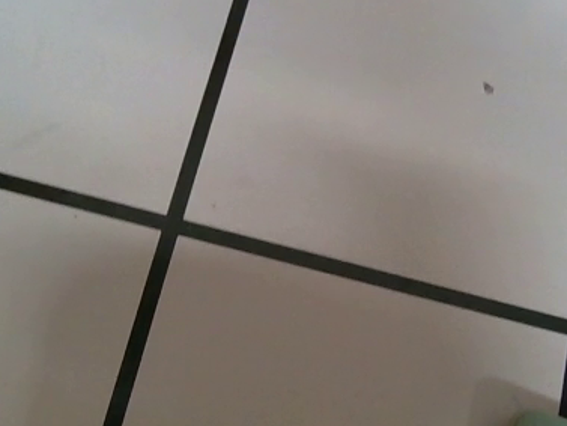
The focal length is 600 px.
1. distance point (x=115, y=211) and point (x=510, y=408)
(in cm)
10.2 cm
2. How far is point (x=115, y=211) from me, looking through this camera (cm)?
14.0 cm
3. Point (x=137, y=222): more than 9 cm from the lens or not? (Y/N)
Y
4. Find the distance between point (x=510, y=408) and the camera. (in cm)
13.2 cm
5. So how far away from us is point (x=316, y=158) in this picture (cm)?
14.7 cm
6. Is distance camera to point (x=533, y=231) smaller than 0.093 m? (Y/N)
N
